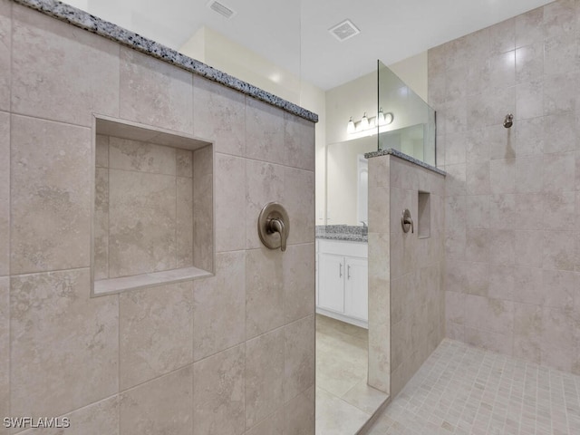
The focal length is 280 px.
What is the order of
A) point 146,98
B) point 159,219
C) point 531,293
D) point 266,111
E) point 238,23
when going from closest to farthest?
point 146,98
point 159,219
point 266,111
point 238,23
point 531,293

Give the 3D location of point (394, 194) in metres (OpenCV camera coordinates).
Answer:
(0.66, -0.15, 1.76)

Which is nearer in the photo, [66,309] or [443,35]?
[66,309]

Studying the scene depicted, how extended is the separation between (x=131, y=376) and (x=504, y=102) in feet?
9.94

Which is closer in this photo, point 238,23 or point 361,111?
point 238,23

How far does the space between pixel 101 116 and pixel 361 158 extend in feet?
9.49

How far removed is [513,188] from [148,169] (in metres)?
2.67

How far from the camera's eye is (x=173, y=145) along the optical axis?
34.2 inches

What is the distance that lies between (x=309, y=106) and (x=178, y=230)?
2.92 metres

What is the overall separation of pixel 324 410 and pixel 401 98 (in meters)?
2.21

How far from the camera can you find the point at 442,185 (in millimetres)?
2559

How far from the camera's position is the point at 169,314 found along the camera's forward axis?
0.77m

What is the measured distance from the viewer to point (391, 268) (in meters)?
1.73

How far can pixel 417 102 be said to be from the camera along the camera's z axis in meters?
2.39

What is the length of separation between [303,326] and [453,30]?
280cm

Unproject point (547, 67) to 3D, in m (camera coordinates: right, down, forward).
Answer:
(1.98, -1.15, 2.14)

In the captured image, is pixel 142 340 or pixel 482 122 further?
pixel 482 122

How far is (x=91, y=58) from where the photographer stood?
63 centimetres

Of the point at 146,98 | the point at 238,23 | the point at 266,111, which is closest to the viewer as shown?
the point at 146,98

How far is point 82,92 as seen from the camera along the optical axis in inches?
24.3

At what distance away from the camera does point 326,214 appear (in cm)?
349

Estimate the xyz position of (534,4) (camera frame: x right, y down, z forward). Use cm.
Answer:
(187, -163, 214)

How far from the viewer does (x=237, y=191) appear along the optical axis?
3.06 feet
